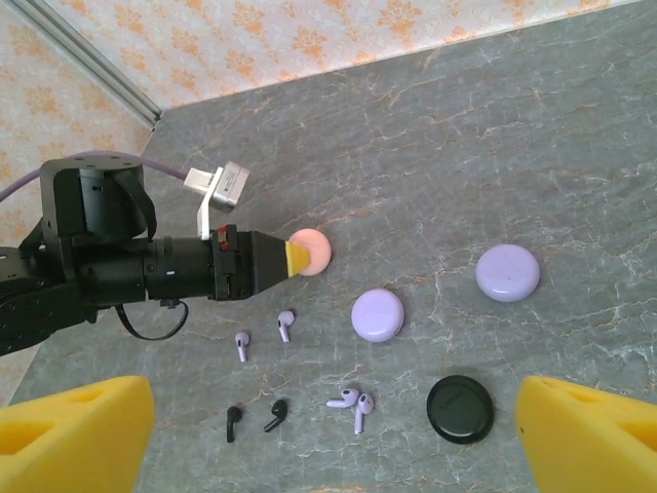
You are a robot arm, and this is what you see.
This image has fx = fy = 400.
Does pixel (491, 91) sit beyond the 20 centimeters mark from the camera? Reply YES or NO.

YES

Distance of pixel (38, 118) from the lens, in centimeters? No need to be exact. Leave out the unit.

69

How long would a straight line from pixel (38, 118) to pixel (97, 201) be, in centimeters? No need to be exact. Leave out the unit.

55

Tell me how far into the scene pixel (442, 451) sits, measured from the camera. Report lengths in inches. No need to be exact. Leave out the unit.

12

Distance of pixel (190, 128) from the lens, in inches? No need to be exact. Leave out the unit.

28

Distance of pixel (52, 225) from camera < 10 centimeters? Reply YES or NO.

NO

